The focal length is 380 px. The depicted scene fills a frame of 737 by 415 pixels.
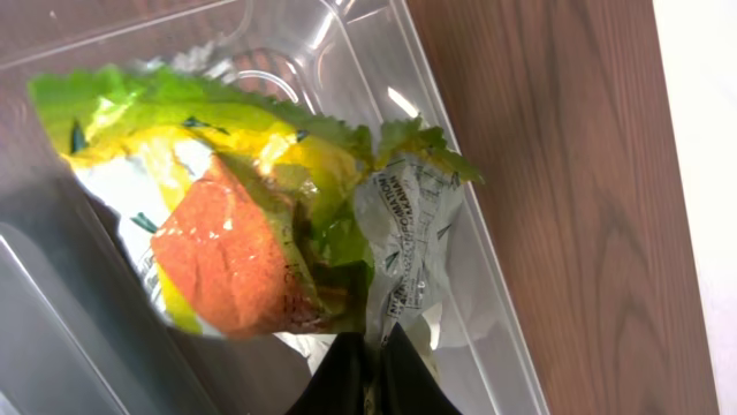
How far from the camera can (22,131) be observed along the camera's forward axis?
15.3cm

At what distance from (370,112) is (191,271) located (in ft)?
0.517

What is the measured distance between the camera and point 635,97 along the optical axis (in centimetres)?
29.8

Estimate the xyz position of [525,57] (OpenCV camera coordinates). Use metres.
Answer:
(0.105, -0.103, 0.254)

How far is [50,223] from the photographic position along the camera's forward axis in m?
0.159

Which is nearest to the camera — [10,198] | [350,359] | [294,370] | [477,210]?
[350,359]

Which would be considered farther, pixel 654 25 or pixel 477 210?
pixel 654 25

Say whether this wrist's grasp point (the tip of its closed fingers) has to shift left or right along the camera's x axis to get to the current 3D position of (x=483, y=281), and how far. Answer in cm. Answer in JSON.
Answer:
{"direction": "right", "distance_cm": 7.8}

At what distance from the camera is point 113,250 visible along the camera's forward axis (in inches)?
6.65

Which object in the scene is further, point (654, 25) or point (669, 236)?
point (669, 236)

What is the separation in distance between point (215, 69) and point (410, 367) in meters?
0.168

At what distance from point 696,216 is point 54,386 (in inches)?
18.63

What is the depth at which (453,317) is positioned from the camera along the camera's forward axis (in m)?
0.251

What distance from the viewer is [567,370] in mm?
301

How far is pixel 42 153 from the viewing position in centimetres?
15.6

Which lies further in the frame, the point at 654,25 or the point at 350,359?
the point at 654,25

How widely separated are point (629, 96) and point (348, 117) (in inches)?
9.40

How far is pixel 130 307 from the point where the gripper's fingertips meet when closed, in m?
0.137

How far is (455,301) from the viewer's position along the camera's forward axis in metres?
0.250

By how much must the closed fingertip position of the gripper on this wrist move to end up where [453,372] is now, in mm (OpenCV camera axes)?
(57, 79, 160)

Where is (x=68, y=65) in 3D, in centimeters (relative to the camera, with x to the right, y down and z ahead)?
(-12.8, -6.0, 15.6)

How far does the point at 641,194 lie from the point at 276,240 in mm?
344

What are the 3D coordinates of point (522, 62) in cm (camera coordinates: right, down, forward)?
(10.3, -9.9, 25.3)

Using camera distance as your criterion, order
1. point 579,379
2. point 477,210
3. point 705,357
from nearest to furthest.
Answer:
point 477,210 < point 579,379 < point 705,357

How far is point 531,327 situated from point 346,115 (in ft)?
0.683

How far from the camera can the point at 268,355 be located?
0.203 meters

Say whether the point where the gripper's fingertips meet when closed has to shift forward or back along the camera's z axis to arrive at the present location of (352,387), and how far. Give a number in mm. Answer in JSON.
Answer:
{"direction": "back", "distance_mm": 30}
